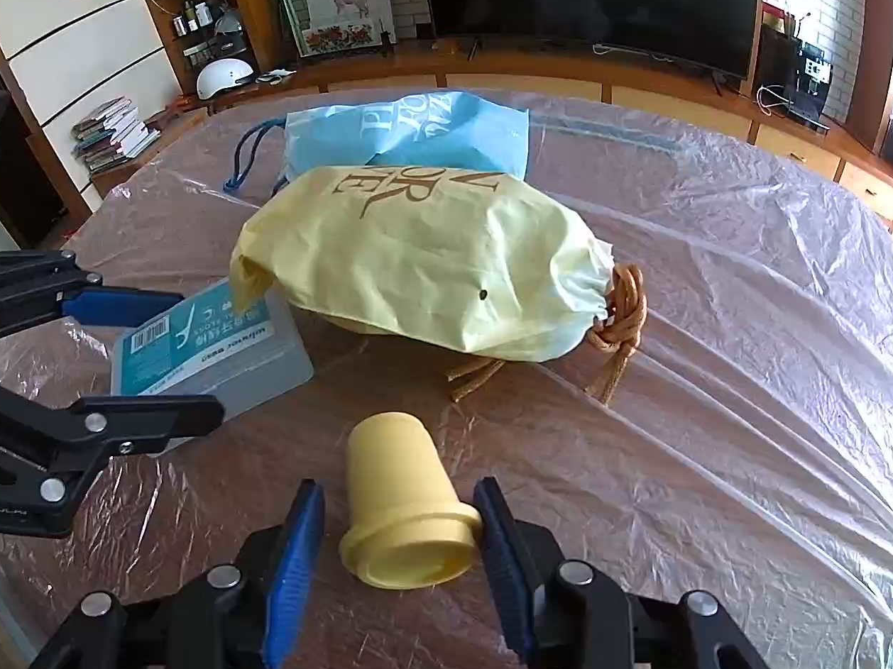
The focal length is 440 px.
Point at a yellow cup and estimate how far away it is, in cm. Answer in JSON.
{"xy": [412, 537], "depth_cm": 9.5}
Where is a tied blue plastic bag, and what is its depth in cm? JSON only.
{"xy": [443, 127], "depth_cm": 18.9}
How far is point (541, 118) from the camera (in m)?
0.26
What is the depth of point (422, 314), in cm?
11.8
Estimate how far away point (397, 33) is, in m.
1.46
